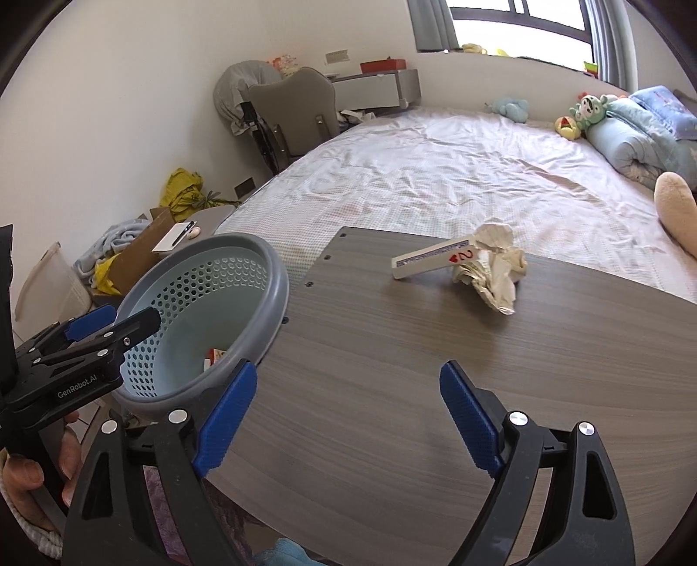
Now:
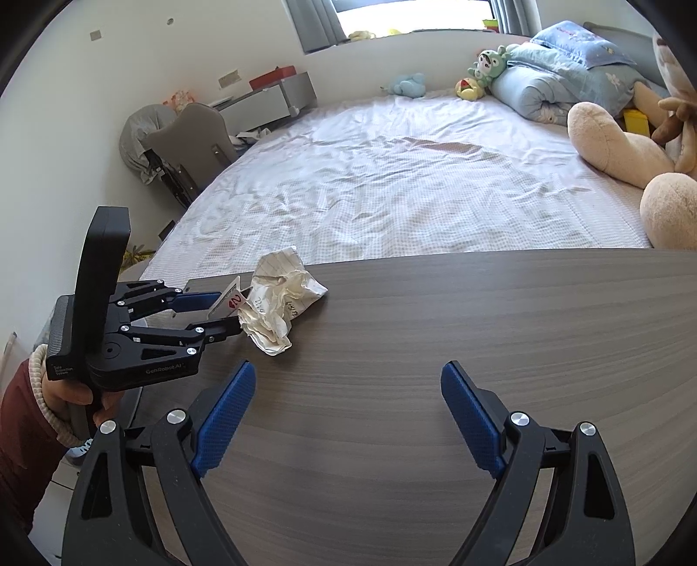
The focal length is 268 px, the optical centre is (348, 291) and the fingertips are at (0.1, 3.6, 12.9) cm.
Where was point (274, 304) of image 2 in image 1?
[500, 270]
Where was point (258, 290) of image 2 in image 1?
[480, 253]
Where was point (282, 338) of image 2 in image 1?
[510, 301]
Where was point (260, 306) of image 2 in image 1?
[487, 268]
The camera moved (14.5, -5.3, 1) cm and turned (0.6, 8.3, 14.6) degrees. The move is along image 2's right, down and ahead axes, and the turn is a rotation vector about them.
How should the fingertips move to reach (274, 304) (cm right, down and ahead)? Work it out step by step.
Same point in image 1: (500, 270)
Lens distortion: too large to triangulate
Estimated depth ≈ 19.4 cm
Right of the camera ≈ -5.6 cm
Down from the camera ≈ 1.0 cm
Offset = (right, down, depth) − fingertips = (-5.6, 1.0, 19.4) − (0.1, 3.6, 12.9) = (-5.7, -2.6, 6.5) cm
Between the fingers? no
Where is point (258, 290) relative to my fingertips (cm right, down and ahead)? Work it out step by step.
Same point in image 1: (480, 253)
Lens distortion: too large to triangulate
Estimated depth ≈ 20.7 cm
Right of the camera ≈ -7.3 cm
Down from the camera ≈ -0.1 cm
Offset = (right, down, depth) − fingertips = (-7.3, -0.1, 20.7) − (0.1, 3.6, 12.9) = (-7.4, -3.7, 7.8) cm
Between the fingers? no
